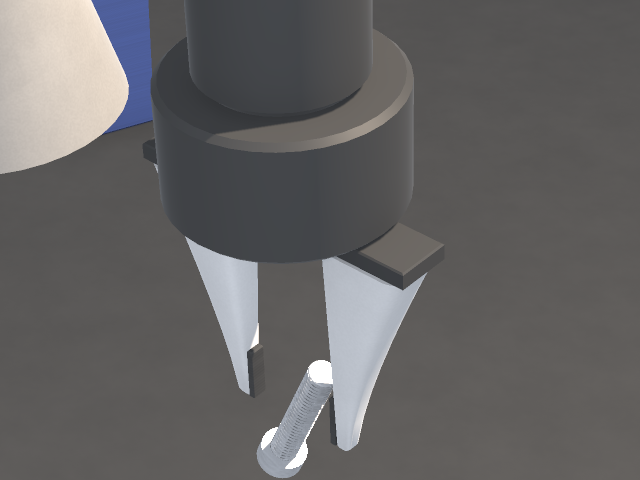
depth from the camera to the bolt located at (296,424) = 581 mm
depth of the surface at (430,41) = 2406 mm
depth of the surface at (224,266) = 561 mm
